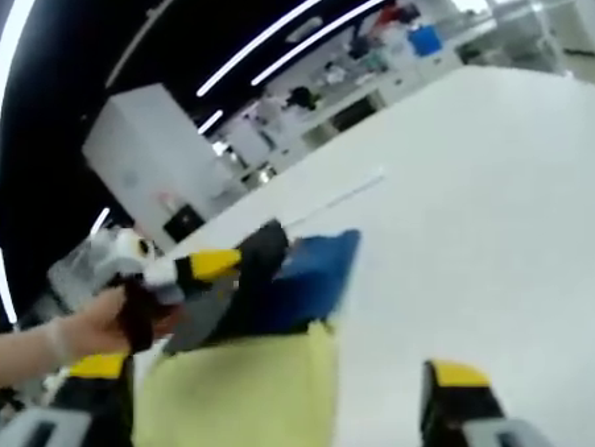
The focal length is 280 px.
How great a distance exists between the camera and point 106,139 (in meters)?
2.649

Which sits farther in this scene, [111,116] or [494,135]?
[111,116]

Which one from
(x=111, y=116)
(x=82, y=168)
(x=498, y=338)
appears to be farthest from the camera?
(x=82, y=168)

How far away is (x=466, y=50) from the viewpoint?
2.009 m

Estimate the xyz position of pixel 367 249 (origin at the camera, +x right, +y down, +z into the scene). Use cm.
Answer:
(8.3, 3.1, 31.8)

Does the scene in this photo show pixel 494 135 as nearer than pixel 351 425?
No

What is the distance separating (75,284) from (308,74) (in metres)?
7.285

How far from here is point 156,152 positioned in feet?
8.817

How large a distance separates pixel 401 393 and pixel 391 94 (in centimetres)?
233.5

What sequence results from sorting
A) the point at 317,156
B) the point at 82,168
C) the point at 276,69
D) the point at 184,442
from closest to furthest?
the point at 184,442 < the point at 317,156 < the point at 82,168 < the point at 276,69

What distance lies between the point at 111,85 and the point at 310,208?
3.253 meters

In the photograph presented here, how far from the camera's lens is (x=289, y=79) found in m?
6.165

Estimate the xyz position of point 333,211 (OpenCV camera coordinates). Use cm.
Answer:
(6.2, -2.0, 47.5)

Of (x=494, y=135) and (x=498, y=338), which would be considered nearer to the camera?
(x=498, y=338)

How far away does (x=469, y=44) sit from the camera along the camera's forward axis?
1975mm

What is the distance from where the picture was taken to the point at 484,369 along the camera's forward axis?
4.80 inches

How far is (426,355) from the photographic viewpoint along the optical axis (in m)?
0.161

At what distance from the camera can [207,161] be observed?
330.9cm

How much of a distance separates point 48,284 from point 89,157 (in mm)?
3614

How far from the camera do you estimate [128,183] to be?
2873 mm

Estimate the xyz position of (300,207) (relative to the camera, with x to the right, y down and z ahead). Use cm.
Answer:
(0.6, -3.5, 61.7)

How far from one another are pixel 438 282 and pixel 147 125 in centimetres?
334.0

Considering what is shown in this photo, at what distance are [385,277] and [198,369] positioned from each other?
261mm
